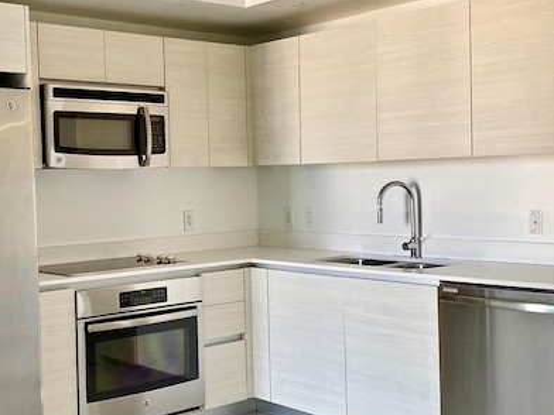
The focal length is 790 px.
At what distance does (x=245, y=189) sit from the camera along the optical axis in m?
5.16

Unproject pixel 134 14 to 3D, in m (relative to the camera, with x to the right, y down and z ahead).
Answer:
(-0.79, -1.07, 4.33)

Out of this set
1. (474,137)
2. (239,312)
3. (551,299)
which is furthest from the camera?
(239,312)

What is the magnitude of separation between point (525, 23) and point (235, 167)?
2.10 m

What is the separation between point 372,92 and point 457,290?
3.89 feet

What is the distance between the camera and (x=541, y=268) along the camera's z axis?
12.0 ft

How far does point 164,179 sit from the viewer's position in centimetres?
471

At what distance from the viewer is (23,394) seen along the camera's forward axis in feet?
11.3

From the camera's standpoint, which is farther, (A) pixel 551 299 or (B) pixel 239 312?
(B) pixel 239 312

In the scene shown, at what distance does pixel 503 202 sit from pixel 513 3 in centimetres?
98

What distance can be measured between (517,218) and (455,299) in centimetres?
70

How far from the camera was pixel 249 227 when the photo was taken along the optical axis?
5.18 m

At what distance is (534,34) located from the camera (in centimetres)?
345

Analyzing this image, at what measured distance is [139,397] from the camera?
3.93 metres

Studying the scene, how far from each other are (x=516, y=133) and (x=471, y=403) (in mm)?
1184

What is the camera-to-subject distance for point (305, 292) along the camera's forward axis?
4074 mm

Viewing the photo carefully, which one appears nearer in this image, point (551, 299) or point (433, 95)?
point (551, 299)

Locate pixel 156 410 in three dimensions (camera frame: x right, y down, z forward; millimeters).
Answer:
(-615, 1032, 3993)

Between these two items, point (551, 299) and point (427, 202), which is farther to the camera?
point (427, 202)

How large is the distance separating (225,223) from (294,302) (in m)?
1.07

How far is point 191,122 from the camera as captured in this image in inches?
174

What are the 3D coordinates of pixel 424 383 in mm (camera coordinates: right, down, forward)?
(656, 784, 3580)

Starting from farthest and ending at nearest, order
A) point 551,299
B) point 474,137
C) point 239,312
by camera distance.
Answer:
1. point 239,312
2. point 474,137
3. point 551,299
